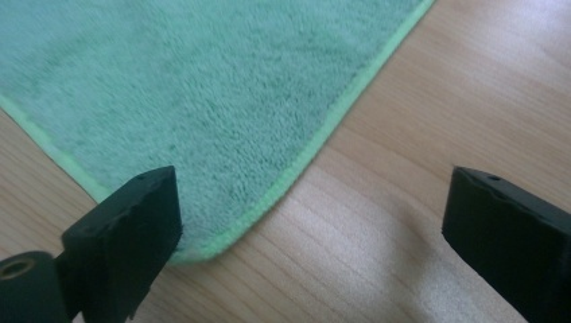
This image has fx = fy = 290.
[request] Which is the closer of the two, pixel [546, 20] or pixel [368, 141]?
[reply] Pixel [368, 141].
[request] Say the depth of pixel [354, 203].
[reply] About 11.4 cm.
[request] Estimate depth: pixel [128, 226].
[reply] About 6.4 cm.
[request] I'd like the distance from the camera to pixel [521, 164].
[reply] About 12.2 cm.
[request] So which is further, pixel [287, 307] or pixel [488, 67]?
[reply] Pixel [488, 67].
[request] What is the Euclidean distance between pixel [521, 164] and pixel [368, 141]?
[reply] About 6.5 cm.
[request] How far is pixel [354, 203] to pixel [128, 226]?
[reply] About 7.9 cm.
